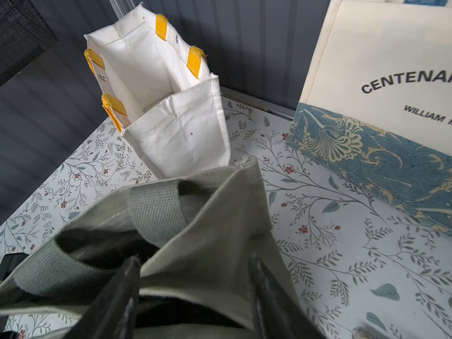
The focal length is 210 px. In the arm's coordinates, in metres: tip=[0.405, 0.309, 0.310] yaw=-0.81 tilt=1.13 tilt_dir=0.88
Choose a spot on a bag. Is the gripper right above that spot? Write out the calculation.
Bag: at (397, 119)
Going straight down, the gripper lands at: (244, 303)
Gap right in the picture ≈ 0.251 m
Gap up in the picture ≈ 0.196 m
Picture right, in the arm's axes = (cos(yaw), sin(yaw)) = (cos(-0.81), sin(-0.81)) = (0.689, -0.724)
Picture up, in the arm's axes = (-sin(yaw), cos(yaw)) = (0.724, 0.689)
Move = gap right * picture right + gap up * picture up = 0.251 * (0.689, -0.724) + 0.196 * (0.724, 0.689) = (0.315, -0.047) m
Target = tip + move = (0.405, 0.309) + (0.315, -0.047) = (0.720, 0.262) m
Length of the move = sqrt(0.315^2 + (-0.047)^2) = 0.318 m
Lined up (within 0.02 m)? 0.318 >= 0.02, so no
